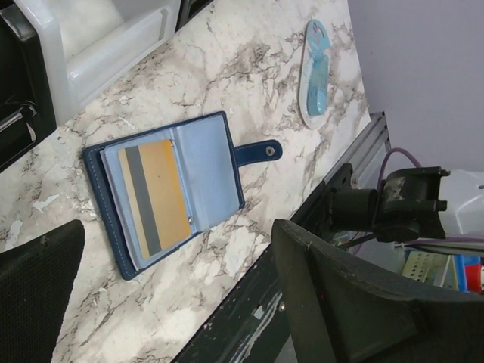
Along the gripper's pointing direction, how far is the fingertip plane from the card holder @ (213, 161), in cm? Roughly 13.4 cm.
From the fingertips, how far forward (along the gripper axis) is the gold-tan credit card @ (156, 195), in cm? About 8.0 cm, forward only.
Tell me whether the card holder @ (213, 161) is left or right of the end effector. Right, no doubt.
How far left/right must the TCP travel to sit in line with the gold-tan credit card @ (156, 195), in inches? It comes to 0.9 in to the left.
